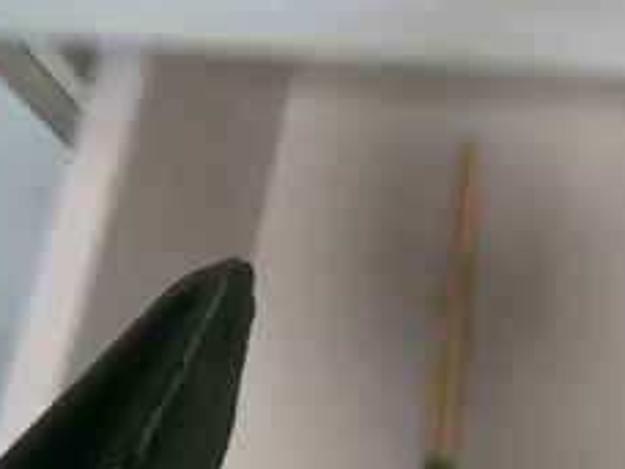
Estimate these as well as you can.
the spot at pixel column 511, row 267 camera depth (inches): 15.5
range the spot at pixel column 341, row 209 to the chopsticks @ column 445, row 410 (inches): 4.1
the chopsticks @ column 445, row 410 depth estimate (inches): 15.2
